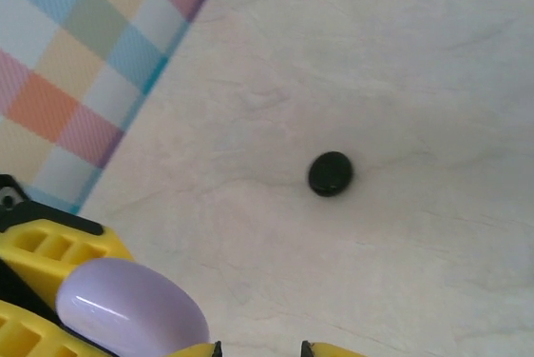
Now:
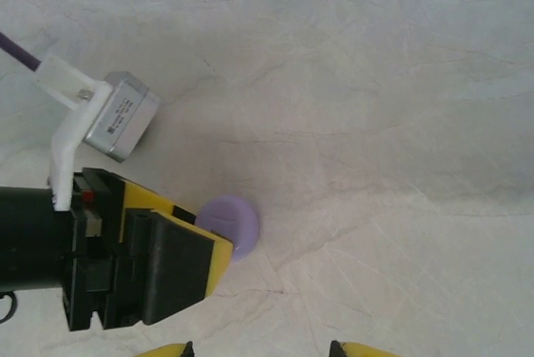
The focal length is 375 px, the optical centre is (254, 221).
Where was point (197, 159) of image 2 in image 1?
[395, 221]
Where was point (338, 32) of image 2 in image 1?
out of view
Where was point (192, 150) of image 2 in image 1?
[391, 212]
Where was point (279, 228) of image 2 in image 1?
[468, 303]
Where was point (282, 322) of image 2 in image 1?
out of view
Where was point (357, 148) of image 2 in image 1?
out of view
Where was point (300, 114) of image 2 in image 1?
[511, 203]
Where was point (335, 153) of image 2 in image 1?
out of view
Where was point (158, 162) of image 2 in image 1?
[356, 215]
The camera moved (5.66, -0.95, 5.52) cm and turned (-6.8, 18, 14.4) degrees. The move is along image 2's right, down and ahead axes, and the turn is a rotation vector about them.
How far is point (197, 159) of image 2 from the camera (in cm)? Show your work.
In image 1: (395, 221)
Lens distortion: small
With the camera's turn undone = (395, 221) rotated by (6.8, -18, -14.4) degrees = (263, 159)
Disparity in x = 263 - 197 = 66 px
Pixels from centre = 263 - 254 = 9 px
Depth = (focal length * move right - pixels from centre * move ahead) / disparity = (375 * 5.66 - 9 * 5.52) / 66 = (2122.5 - 49.68) / 66 = 2072.82 / 66 = 31.4 cm
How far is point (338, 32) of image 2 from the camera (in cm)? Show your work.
In image 1: out of view, so can't triangulate
Depth by eye: about 28.0 cm
